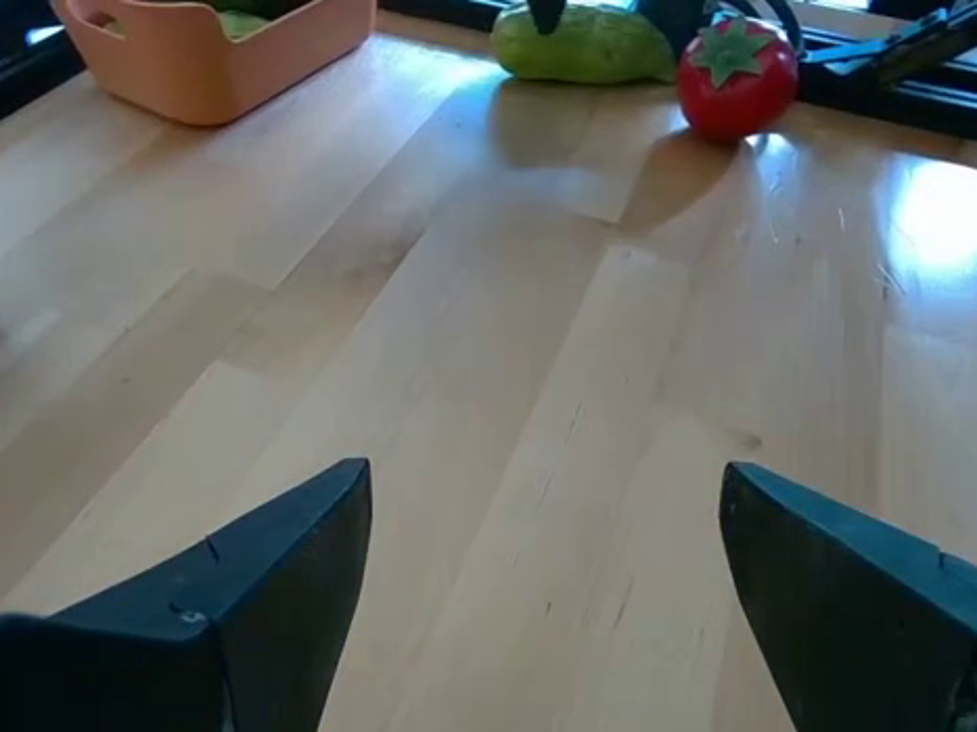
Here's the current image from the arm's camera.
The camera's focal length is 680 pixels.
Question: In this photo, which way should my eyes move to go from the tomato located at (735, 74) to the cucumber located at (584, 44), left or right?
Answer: left

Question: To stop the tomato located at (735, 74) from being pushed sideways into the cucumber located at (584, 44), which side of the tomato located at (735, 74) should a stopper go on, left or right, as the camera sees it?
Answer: left

